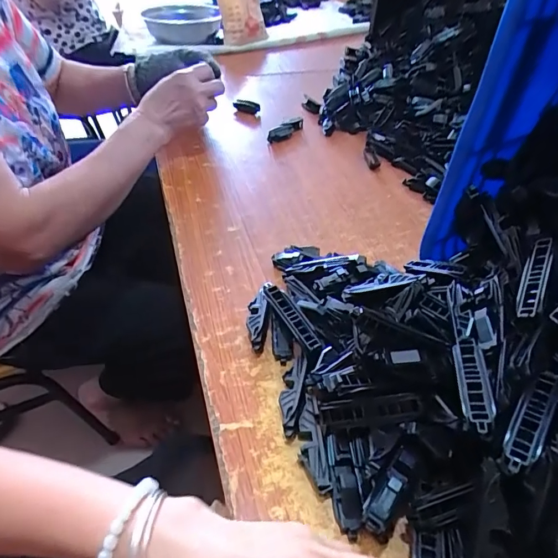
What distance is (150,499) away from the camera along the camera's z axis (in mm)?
270

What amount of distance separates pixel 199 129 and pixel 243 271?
10.56 inches

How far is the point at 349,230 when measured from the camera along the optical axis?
54.5 centimetres

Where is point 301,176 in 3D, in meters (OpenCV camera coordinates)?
(0.033, -0.151, 0.638)

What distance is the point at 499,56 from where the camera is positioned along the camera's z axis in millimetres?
325

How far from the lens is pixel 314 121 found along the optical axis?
0.76 meters

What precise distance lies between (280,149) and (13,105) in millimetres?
385

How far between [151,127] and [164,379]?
38.6cm

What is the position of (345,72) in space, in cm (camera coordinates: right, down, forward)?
(13.4, -41.5, 87.3)

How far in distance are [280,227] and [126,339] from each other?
31.7 cm

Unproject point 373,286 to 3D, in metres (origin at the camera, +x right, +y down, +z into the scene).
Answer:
(0.088, 0.007, 0.401)

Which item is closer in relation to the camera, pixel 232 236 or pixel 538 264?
pixel 538 264

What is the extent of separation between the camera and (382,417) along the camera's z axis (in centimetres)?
32.2

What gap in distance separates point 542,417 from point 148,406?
75.5 centimetres

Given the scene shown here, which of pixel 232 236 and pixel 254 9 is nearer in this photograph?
pixel 232 236

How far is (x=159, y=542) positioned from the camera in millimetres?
242

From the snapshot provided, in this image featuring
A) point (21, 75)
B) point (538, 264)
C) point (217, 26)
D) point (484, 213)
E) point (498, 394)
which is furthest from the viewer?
point (217, 26)

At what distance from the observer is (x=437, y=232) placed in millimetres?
442

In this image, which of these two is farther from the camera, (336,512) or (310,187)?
(310,187)

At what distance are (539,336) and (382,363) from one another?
11.3 centimetres

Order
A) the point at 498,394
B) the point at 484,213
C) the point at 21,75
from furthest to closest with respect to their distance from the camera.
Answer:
the point at 21,75, the point at 484,213, the point at 498,394

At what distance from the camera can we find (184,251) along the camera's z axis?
1.673 ft

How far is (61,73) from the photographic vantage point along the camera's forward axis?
0.75m
